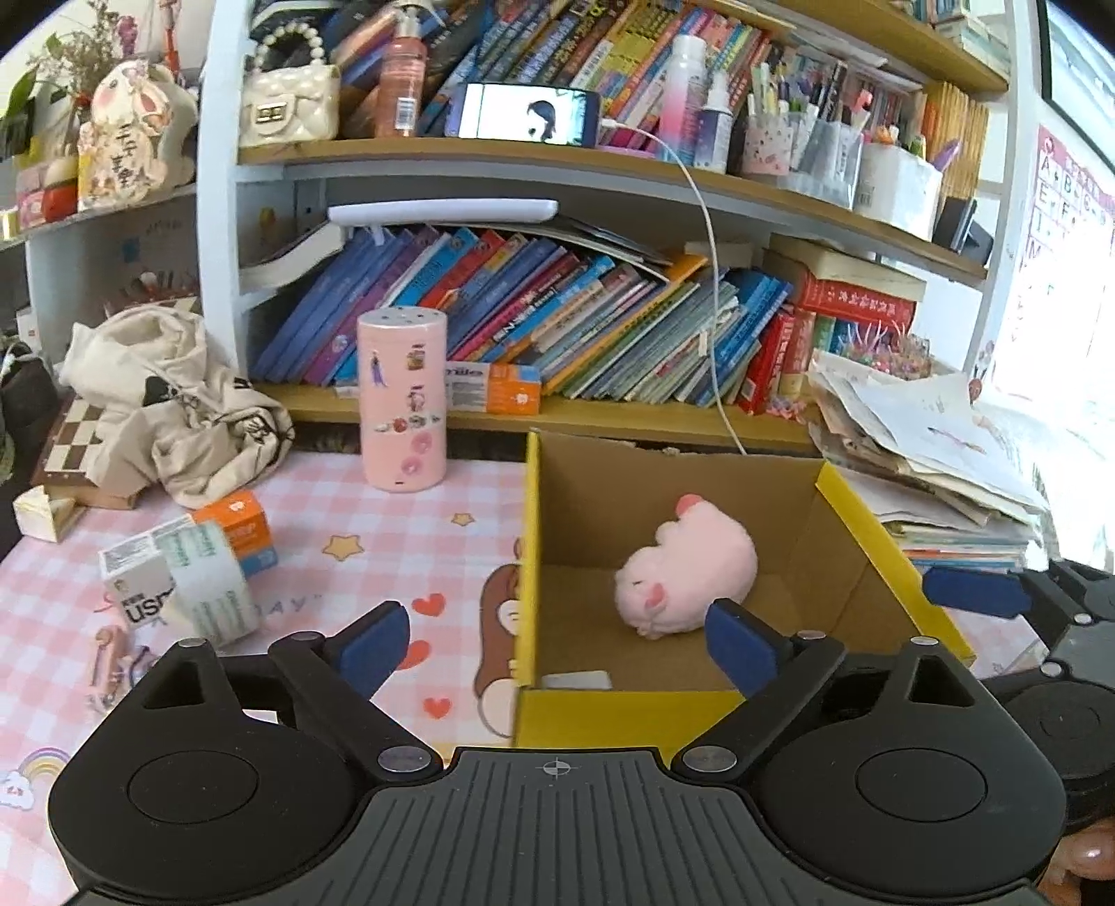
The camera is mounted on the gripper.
Is it true that the white-green pack at column 210, row 586 is anywhere but the left half of the image?
no

Would cropping away the left half of the photo leave the orange carton at column 241, row 534 in it?
no

If the robot grabbed the white-green pack at column 210, row 586 when it meant to grab the bookshelf at column 558, row 412, did it err to the right or left?
left

